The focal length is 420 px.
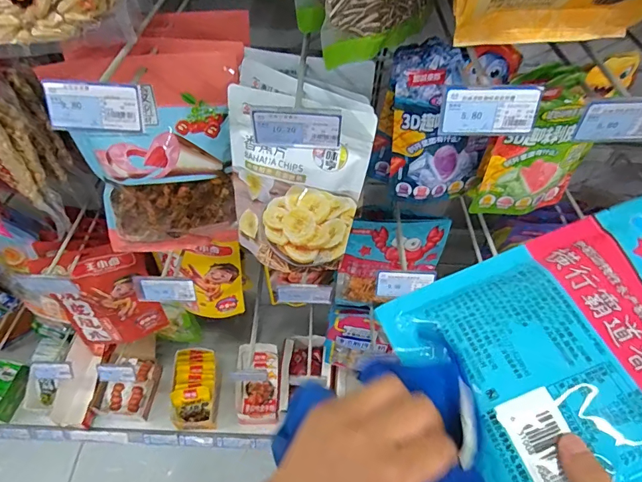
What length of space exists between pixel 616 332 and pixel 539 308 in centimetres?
4.6

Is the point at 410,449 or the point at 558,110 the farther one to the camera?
the point at 558,110

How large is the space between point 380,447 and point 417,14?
1.276 feet

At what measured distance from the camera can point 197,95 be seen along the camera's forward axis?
1.617ft

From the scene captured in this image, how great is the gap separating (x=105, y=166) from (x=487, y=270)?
469 mm

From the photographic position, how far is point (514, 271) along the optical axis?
0.304 meters

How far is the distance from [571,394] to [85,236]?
0.730 m

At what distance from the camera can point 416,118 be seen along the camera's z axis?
489mm

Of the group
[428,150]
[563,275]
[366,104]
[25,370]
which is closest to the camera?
[563,275]

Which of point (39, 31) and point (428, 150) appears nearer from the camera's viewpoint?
point (39, 31)

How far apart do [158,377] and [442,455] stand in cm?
117.8

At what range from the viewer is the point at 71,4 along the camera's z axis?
0.365m

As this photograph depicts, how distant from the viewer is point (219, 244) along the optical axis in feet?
2.387

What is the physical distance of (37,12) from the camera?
0.360 metres

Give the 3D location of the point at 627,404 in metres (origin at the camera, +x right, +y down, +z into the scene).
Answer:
(0.178, 0.095, 0.246)

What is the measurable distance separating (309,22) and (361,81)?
12.0 centimetres

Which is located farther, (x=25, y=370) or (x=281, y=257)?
(x=25, y=370)

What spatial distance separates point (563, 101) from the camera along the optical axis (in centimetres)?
45.2

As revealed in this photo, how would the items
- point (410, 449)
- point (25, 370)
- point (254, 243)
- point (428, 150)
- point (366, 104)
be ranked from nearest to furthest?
point (410, 449) < point (366, 104) < point (428, 150) < point (254, 243) < point (25, 370)

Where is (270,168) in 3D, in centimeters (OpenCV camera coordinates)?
(-5.8, -8.4, 49.1)

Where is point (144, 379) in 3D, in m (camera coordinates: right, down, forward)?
(-0.502, 0.394, 1.204)

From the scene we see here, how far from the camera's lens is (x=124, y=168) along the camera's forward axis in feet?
1.725

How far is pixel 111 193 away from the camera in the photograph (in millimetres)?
575
